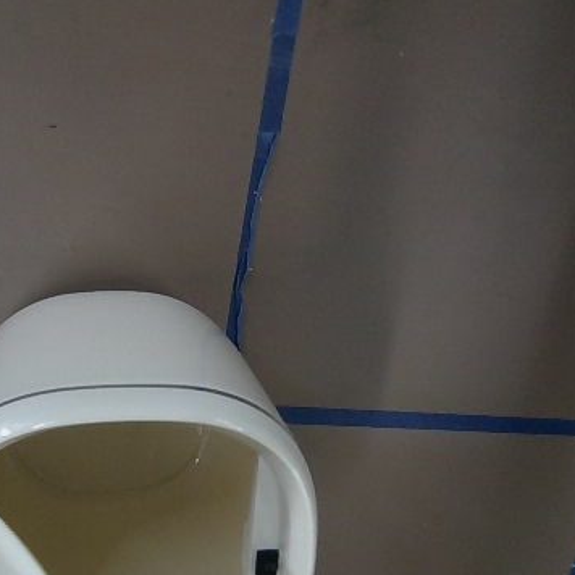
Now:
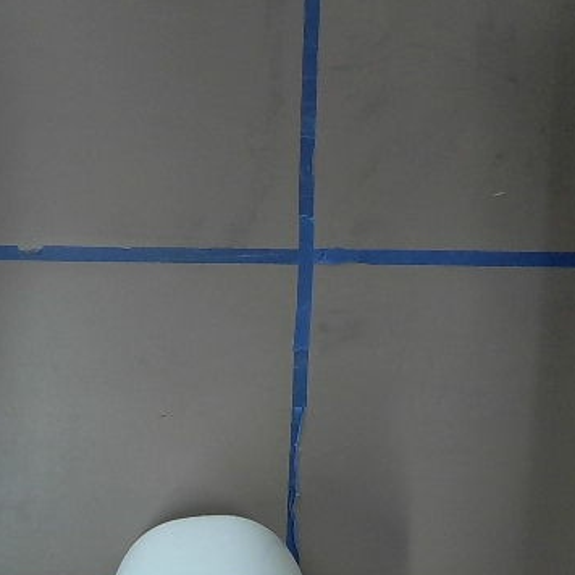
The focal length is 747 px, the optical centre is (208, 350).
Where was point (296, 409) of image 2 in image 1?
[264, 135]
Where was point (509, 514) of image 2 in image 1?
[525, 314]
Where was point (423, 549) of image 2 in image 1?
[408, 356]
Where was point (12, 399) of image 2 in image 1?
out of view
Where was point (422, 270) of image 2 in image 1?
out of view
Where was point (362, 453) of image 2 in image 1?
[350, 213]
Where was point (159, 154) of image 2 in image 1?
out of view
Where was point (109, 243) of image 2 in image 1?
out of view
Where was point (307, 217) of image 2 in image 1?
out of view
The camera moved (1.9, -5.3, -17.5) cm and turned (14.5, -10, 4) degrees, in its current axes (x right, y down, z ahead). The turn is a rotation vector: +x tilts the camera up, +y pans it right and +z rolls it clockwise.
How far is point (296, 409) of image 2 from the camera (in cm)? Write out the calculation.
Match in image 1: (264, 135)
Lens distortion: small
With the camera's turn undone = (264, 135) rotated by (-14.5, 10, -4) degrees = (385, 319)
Shift in y = 319 - 409 = -90 px
Pixels from centre = 319 - 350 = -31 px
Depth = (focal length × move down - pixels from centre × move ahead) / shift = (747 × (-5.3) - (-31) × (-17.5)) / (-90) = (-3959.1 - 542.5) / (-90) = -4501.6 / (-90) = 50.0 cm
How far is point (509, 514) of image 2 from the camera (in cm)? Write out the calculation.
Match in image 1: (525, 314)
Lens distortion: small
With the camera's turn undone = (525, 314) rotated by (-14.5, 10, -4) degrees = (704, 482)
Shift in x = 704 - 509 = 195 px
Pixels from centre = 704 - 208 = 496 px
Depth = (focal length × move right - pixels from centre × move ahead) / shift = (747 × 1.9 - 496 × (-17.5)) / 195 = (1419.3 - (-8680)) / 195 = 10099.3 / 195 = 51.8 cm
